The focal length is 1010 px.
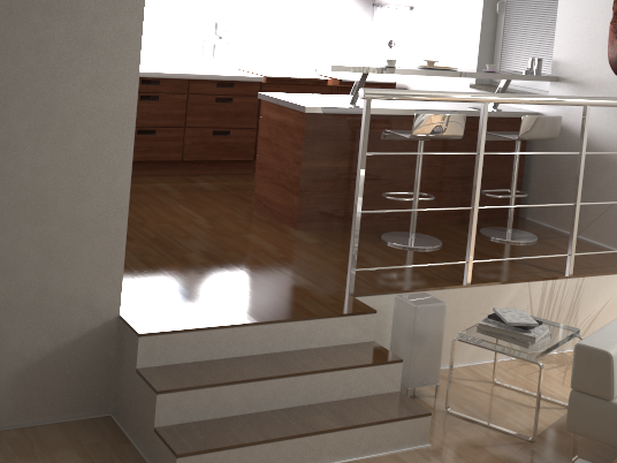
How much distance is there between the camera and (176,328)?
453 centimetres

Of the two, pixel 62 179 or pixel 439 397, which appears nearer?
pixel 62 179

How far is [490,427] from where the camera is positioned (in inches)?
194

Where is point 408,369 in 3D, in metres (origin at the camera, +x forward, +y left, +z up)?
(5.13, -0.49, -0.66)

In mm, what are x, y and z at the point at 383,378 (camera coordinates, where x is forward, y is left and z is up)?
(4814, -349, -660)

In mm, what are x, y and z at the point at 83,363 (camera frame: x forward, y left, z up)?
(4613, 983, -561)

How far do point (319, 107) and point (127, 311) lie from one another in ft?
7.13

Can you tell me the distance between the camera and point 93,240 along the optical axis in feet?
14.7

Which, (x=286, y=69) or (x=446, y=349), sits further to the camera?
(x=286, y=69)

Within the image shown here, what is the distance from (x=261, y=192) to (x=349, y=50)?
264 cm

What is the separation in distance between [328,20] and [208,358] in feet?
16.1

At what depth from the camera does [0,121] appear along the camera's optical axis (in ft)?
13.6

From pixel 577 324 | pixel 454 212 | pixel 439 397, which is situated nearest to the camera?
pixel 439 397

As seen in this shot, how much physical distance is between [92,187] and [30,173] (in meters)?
0.28

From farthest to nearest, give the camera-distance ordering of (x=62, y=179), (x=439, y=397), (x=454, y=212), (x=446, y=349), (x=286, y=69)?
(x=286, y=69), (x=454, y=212), (x=446, y=349), (x=439, y=397), (x=62, y=179)

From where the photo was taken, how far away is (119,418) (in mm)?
4661

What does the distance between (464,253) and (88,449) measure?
8.96 feet

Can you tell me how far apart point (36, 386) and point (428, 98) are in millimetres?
2318

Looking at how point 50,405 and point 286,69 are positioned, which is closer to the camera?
point 50,405

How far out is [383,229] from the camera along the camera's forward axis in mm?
6697

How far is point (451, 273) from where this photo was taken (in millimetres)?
5791

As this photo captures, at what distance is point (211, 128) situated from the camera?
25.8 feet

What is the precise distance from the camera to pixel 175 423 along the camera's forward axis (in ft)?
14.2
